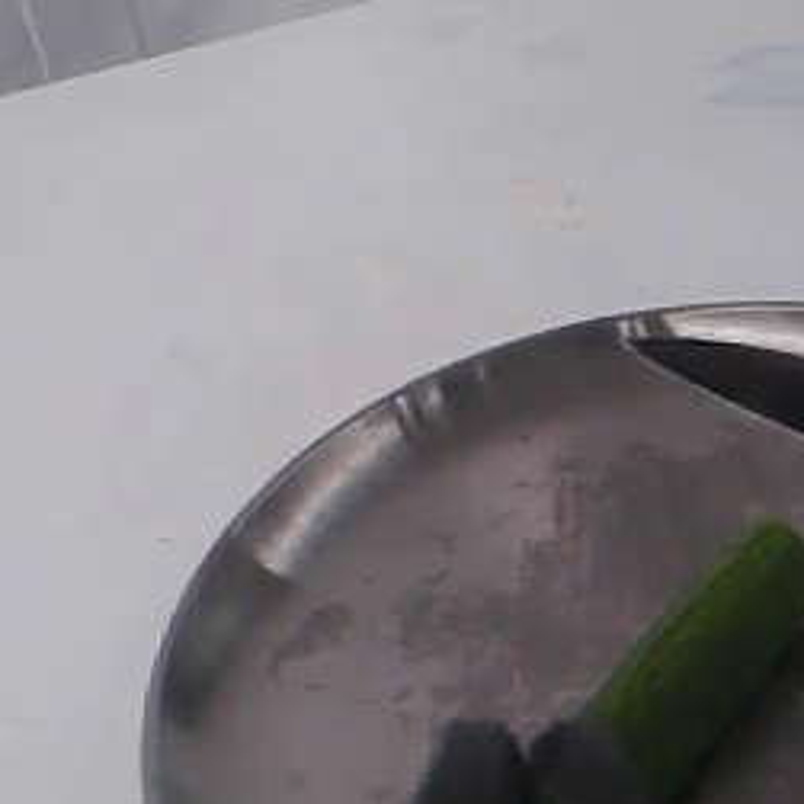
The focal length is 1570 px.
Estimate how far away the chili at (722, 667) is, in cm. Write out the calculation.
Real size ≈ 2.6 cm
Endpoints: (661, 621), (758, 694)
Apparent size = sqrt((758 - 661)^2 + (694 - 621)^2) = 121 px
Depth = focal length * real size / apparent size = 1570 * 2.6 / 121 = 33.7 cm
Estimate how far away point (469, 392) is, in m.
0.425
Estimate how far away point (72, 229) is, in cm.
57.1
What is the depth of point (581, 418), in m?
0.425
